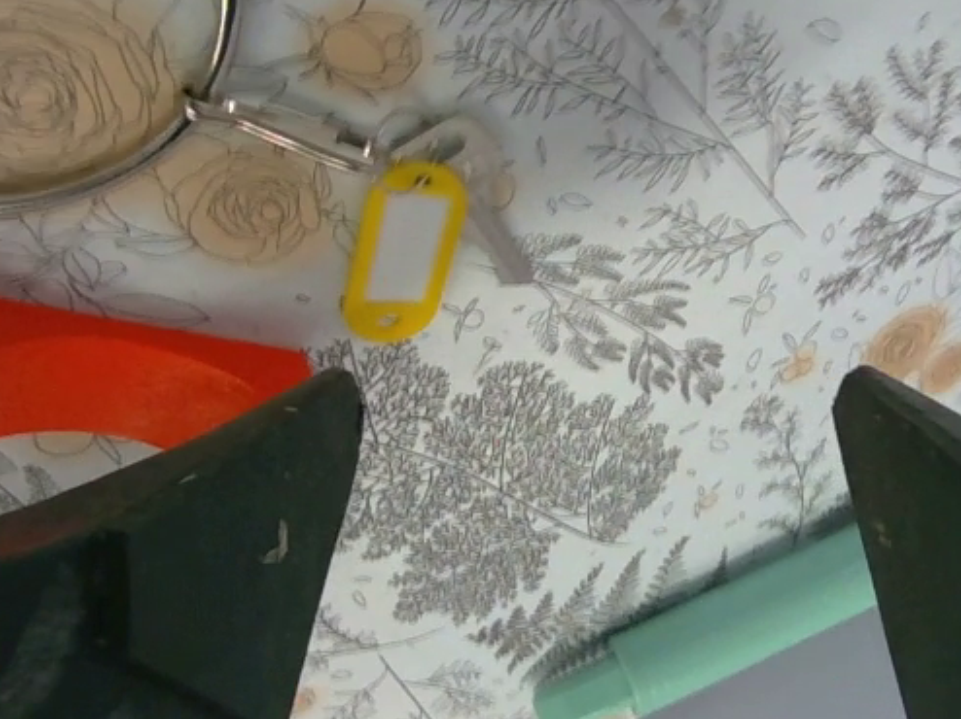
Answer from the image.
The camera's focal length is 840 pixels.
Imagine someone sliding the yellow tag over to the red block at pixel (0, 366). Right or left, in the image?
=> Left.
Consider the silver key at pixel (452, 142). Is the red block at pixel (0, 366) to its right or its left in the image?
=> Left.
Does the yellow tag measure wider than 40 millimetres? (yes/no)
=> No.
To drag the silver key across to the red block at pixel (0, 366), does it go up or down in the image?
=> Down.
To reach the red block at pixel (0, 366), which vertical direction in the picture must the yellow tag travel?
=> Down.
